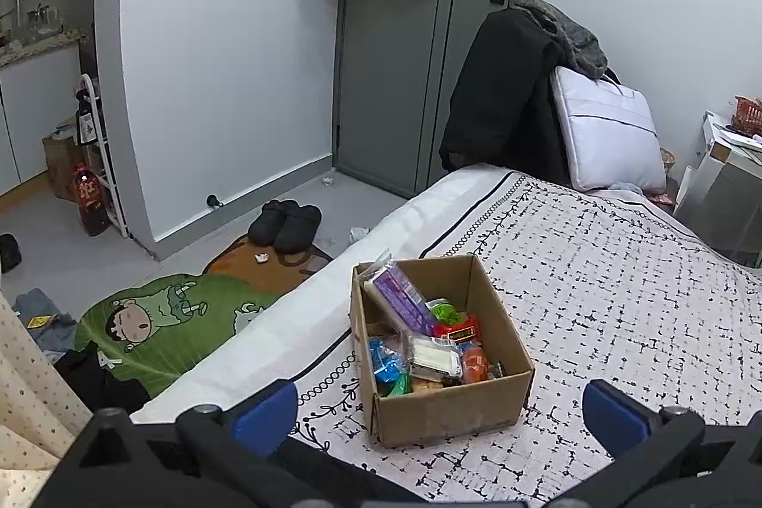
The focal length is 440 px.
Input: is the open cardboard box at (445, 413) down or up from the purple pack in the photo? one word answer
Output: down
Input: In the wrist camera image, does the white padded bag at (611, 127) need to be moved right or left to be at the open cardboard box at (445, 413)?
Output: left
Input: To reach the open cardboard box at (445, 413) in this image, which way should the white padded bag at (611, 127) go vertically?
Output: down
